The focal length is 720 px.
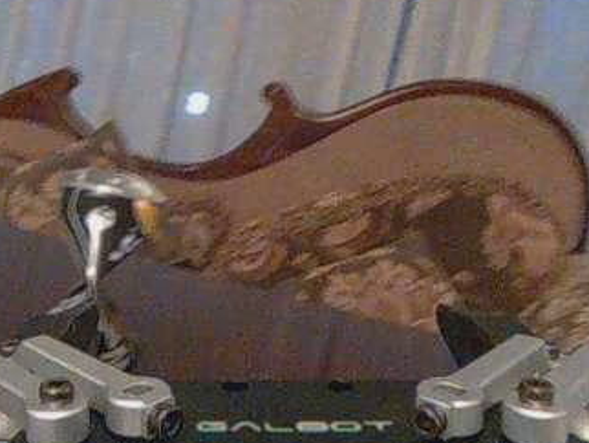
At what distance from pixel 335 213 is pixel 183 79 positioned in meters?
1.072

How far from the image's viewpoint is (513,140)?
1.744 m

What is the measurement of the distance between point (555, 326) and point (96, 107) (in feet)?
5.616

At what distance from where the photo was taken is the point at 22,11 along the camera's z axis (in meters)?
2.432

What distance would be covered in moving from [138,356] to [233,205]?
1383 mm

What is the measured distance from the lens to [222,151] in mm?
2464

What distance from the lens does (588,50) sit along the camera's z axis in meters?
2.345

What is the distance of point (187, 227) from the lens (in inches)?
64.04

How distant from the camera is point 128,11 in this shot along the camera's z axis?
2409mm

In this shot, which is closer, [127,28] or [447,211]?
[447,211]

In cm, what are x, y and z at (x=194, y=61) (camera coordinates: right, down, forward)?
(-34.4, -55.5, 242.3)

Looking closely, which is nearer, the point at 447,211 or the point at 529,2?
the point at 447,211

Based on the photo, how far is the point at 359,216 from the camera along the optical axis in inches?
62.35

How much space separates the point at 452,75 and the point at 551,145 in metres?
0.705

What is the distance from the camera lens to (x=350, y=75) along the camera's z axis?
7.851ft

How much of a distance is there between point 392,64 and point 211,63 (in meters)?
0.613

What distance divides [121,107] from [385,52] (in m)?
0.930

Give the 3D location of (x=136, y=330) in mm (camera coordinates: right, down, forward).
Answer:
(-97, 66, 439)

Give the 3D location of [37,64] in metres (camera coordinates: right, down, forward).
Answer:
(-0.919, -0.559, 2.459)

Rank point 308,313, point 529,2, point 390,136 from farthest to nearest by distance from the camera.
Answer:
point 529,2
point 390,136
point 308,313

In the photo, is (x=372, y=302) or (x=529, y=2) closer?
(x=372, y=302)

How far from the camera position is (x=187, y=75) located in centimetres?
243.4

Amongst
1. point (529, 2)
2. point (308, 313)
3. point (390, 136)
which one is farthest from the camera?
point (529, 2)
